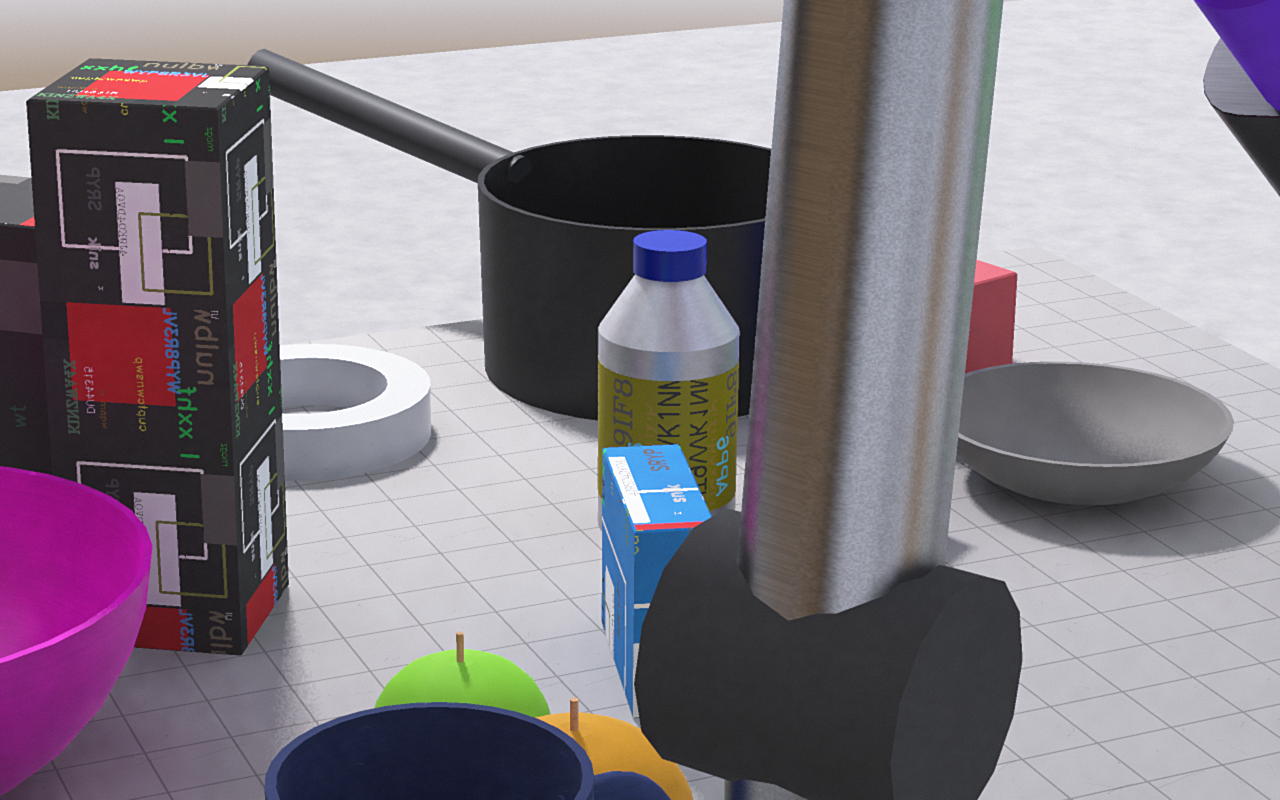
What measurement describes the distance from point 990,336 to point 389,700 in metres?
0.52

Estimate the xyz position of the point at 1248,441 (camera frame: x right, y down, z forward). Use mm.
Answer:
(281, 19, 1259)

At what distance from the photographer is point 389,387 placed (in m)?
1.25

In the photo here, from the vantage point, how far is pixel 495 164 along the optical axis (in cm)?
134.1

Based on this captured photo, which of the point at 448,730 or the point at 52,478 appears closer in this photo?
the point at 448,730

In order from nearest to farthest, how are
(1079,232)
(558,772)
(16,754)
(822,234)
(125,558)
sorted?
(822,234) → (558,772) → (16,754) → (125,558) → (1079,232)

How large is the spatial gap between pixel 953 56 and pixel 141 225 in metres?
0.46

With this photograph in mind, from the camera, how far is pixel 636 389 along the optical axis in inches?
43.83

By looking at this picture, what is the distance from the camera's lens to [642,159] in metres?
1.40

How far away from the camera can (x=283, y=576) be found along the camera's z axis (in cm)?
108.7

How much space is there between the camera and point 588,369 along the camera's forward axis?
126.8 centimetres

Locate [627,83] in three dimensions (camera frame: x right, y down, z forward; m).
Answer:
(-0.025, -0.633, 5.459)

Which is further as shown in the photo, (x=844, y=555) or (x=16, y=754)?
(x=16, y=754)

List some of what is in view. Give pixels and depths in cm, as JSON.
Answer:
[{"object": "box", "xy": [168, 328], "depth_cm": 99.3}, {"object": "bowl", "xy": [1087, 430], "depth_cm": 124.8}]

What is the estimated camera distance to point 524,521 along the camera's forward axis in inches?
45.73

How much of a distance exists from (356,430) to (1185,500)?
364mm

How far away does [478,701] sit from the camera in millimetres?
887

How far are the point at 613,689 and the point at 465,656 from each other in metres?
0.12
